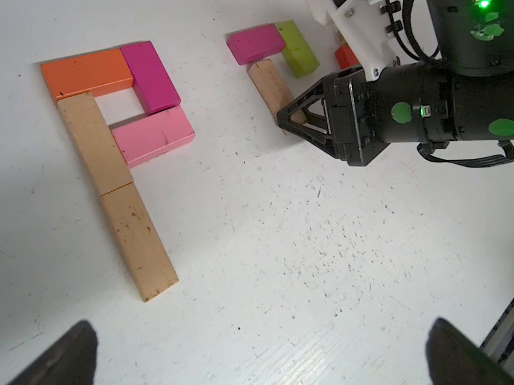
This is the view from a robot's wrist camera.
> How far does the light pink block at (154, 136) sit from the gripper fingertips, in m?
Around 0.200 metres to the light pink block at (154, 136).
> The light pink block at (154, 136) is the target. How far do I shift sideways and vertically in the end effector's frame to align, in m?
To line the gripper up with the light pink block at (154, 136) in its own frame, it should move 0.084 metres left and 0.028 metres down.
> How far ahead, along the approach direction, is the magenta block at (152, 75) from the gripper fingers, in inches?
8.6 inches from the fingertips.
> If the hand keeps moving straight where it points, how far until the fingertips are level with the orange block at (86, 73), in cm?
Looks like 19.6 centimetres.
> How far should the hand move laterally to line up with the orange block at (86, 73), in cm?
Around 13.5 centimetres left.
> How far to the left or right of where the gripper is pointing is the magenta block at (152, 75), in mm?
For the magenta block at (152, 75): 91 millimetres left.
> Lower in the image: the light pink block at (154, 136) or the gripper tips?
The gripper tips are lower in the image.
